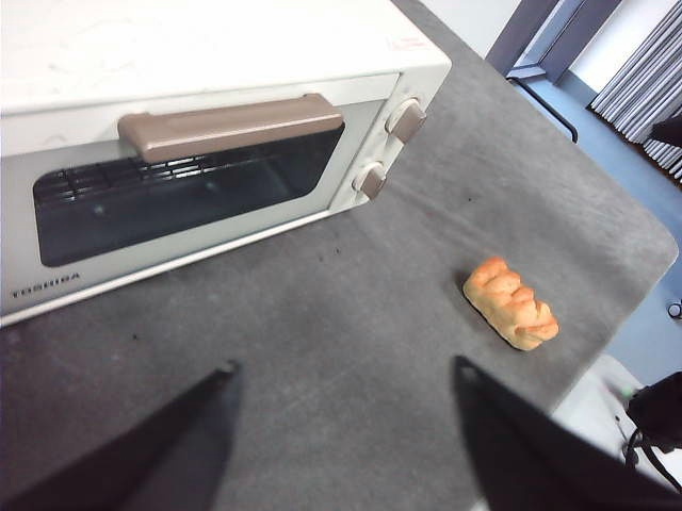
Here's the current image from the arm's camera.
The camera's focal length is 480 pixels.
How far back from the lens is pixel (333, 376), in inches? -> 16.6 inches.
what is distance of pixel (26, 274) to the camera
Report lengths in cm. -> 30.0 centimetres.
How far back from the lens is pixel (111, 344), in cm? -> 36.6 centimetres.
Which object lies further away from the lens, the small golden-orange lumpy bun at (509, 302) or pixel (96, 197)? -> The small golden-orange lumpy bun at (509, 302).
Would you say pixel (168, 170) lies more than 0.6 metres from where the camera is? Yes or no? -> No.
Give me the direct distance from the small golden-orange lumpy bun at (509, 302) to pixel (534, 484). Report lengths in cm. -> 45.9 centimetres.
